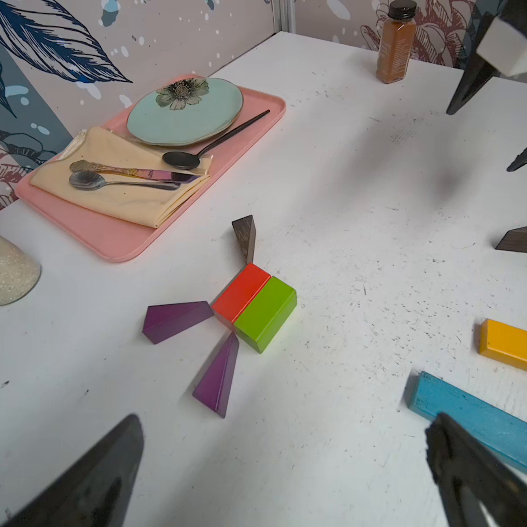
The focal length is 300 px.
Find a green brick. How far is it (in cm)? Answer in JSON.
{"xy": [258, 324], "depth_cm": 27.0}
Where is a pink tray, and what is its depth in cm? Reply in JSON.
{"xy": [117, 238], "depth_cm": 38.0}
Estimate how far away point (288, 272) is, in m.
0.34
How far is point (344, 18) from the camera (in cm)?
68.1
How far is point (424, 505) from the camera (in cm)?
21.3
